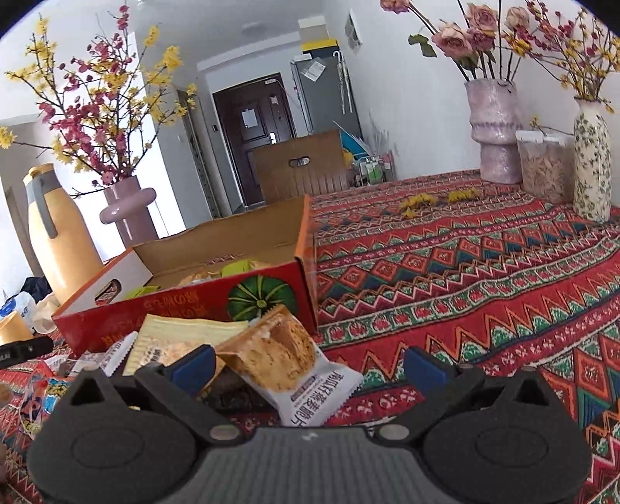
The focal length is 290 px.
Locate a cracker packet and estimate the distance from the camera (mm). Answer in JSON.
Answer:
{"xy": [289, 361], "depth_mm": 174}

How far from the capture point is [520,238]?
290 mm

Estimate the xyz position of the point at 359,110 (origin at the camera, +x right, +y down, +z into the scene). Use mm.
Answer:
(492, -1738, 2569)

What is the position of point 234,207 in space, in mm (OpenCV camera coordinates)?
(-1202, -1134, 4314)

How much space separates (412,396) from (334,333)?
91 mm

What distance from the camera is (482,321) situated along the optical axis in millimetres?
195

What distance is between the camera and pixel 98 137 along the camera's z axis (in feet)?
1.275

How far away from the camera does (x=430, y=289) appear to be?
0.255m

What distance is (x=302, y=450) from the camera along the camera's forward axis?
50mm

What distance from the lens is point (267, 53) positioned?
3.434 metres

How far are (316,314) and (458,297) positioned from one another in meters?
0.127

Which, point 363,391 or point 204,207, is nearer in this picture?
point 363,391

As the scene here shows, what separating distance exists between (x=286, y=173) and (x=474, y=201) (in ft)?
3.000

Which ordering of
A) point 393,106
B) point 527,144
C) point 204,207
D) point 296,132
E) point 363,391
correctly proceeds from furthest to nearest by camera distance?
point 296,132
point 204,207
point 393,106
point 527,144
point 363,391

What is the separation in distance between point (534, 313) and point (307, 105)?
309.5cm

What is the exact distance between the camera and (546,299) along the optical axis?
19.0 centimetres

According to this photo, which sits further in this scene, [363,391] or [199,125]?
[199,125]

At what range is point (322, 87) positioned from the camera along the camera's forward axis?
2.533 metres
